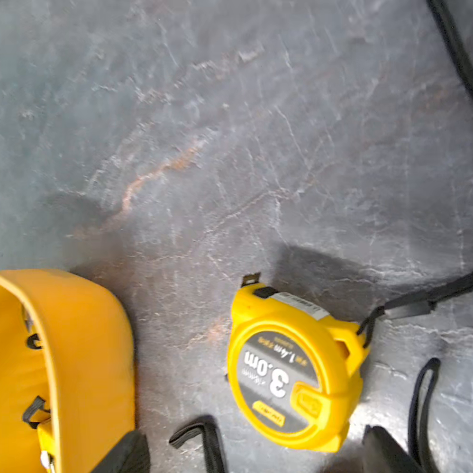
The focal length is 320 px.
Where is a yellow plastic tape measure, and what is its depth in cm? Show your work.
Location: (298, 353)
Edges: (230, 339), (356, 404)
Size in pixels = sqrt((356 - 230)^2 + (404 - 339)^2) = 142 px
True size: about 6.0 cm
Depth = focal length * true size / size in pixels = 320 * 6.0 / 142 = 13.5 cm
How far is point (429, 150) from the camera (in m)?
0.12
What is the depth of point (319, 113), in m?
0.14
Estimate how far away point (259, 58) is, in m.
0.16
